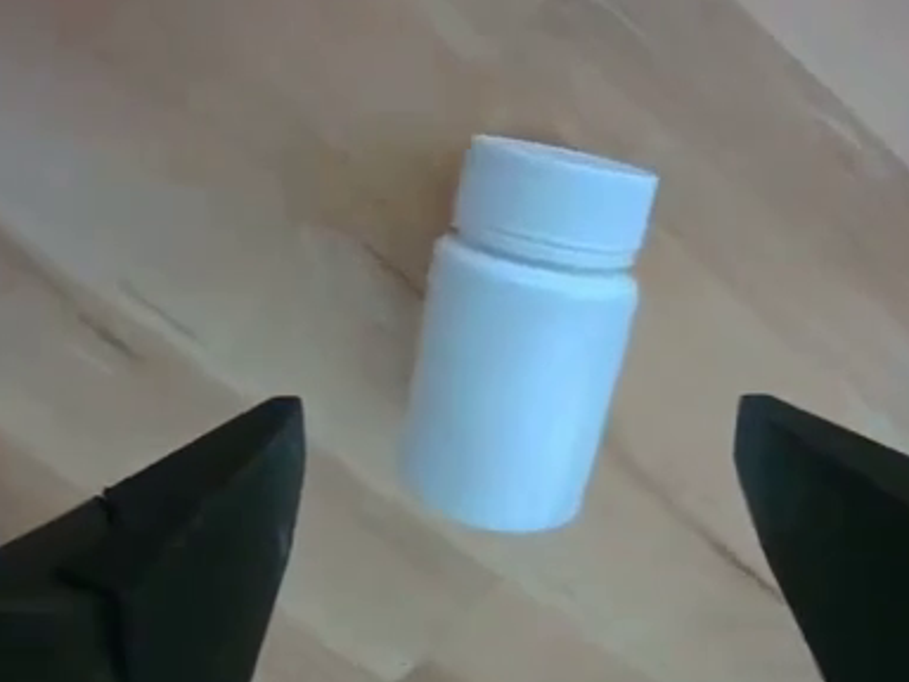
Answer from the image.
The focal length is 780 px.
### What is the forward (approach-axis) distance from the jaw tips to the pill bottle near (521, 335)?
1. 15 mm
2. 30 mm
2. 30 mm

